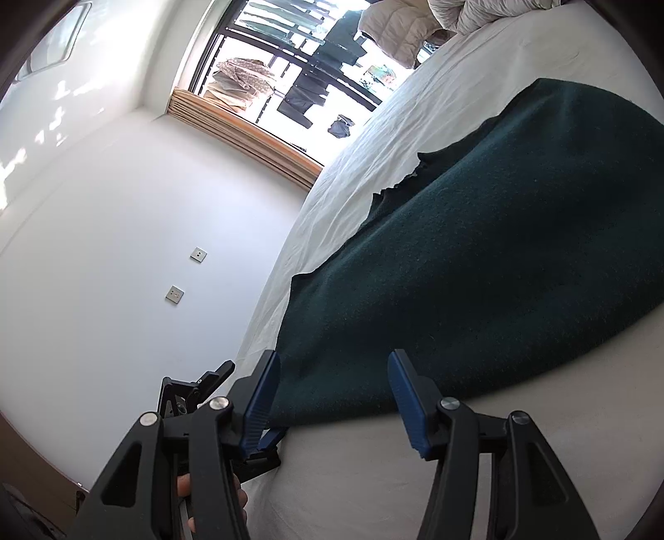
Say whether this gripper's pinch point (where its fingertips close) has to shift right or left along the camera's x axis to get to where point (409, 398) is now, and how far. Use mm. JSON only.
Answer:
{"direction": "right", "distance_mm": 27}

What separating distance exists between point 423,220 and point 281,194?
2.313 meters

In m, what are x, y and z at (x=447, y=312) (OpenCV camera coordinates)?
(0.075, 0.016, 0.157)

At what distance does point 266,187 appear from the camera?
222.8 cm

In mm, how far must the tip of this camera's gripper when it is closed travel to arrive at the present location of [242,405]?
61

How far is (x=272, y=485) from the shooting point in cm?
22.4

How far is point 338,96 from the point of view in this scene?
2.842 metres

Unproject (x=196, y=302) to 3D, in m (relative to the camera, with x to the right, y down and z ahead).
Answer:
(-0.829, 0.088, 1.387)

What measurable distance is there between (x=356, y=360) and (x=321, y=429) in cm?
7.8

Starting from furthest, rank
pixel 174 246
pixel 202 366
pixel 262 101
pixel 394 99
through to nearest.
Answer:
1. pixel 262 101
2. pixel 174 246
3. pixel 202 366
4. pixel 394 99

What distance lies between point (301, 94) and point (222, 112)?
1.518 m

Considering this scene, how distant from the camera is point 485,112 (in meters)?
0.232

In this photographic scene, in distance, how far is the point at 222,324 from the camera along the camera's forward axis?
1.427m

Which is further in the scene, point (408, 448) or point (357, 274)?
point (357, 274)

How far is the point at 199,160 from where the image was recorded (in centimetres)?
190.0

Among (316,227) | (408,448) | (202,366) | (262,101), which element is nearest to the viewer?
(408,448)

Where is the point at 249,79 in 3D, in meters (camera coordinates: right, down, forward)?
(-1.014, -2.492, 2.168)

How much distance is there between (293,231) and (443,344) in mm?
872

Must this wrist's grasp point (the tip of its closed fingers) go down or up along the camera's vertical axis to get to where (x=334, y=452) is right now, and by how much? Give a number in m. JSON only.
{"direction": "down", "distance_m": 0.101}

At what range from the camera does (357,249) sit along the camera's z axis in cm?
30.0

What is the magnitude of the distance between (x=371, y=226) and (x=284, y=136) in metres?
3.600

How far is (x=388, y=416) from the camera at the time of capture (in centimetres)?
16.1

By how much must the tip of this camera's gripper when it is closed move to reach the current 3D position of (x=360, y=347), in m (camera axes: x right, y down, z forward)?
(0.021, 0.015, 0.087)

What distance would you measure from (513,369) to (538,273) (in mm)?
55

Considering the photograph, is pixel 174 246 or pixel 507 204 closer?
pixel 507 204

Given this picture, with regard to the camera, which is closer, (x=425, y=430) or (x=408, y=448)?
(x=425, y=430)

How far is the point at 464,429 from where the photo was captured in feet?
0.205
